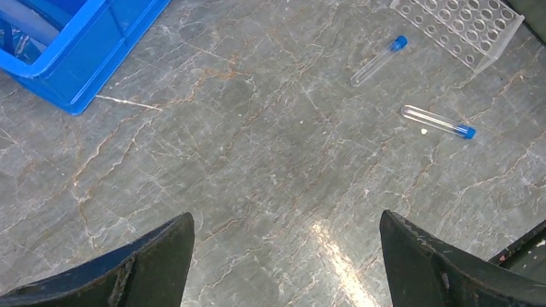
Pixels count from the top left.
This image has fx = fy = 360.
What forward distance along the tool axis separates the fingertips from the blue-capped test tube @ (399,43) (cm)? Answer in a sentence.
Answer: The fingertips would draw level with the blue-capped test tube @ (399,43) after a forward move of 29.1 centimeters.
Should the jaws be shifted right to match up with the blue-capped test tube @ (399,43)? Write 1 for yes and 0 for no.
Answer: 1
